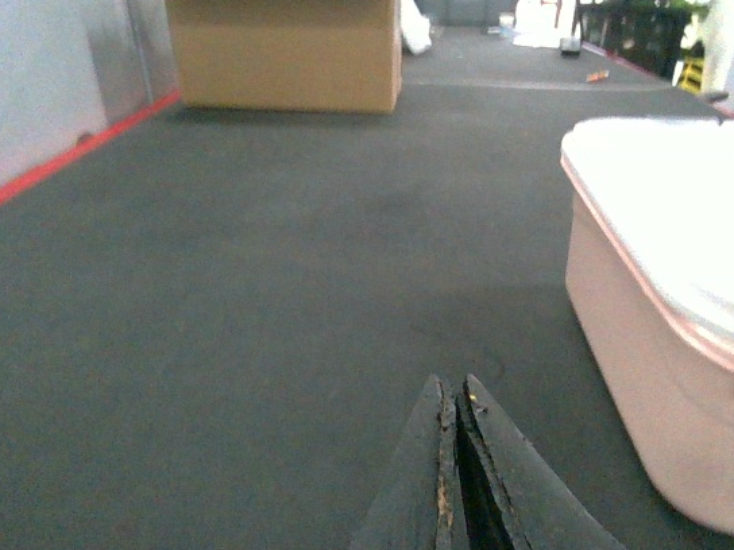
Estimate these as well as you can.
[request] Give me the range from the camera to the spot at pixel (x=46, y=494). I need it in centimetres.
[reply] about 35.0 centimetres
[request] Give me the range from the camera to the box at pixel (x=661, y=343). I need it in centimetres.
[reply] about 28.3 centimetres
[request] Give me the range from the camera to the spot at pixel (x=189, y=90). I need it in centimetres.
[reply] about 118.8 centimetres
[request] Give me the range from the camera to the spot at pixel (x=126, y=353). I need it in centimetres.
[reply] about 46.6 centimetres
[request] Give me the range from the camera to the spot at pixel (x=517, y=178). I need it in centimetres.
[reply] about 82.2 centimetres
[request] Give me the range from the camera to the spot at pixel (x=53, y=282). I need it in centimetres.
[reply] about 57.5 centimetres
